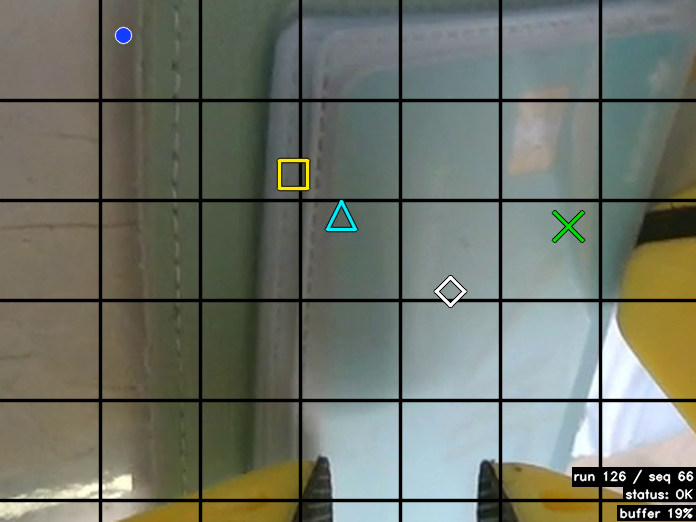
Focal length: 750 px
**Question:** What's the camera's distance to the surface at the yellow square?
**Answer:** 7.9 cm

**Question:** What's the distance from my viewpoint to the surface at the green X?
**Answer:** 10.4 cm

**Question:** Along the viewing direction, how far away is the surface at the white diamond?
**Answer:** 9.8 cm

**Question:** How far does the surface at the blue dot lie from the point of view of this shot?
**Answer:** 6.7 cm

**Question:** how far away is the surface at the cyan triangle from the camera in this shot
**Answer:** 8.3 cm

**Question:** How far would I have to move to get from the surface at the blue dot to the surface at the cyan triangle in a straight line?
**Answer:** 2.9 cm

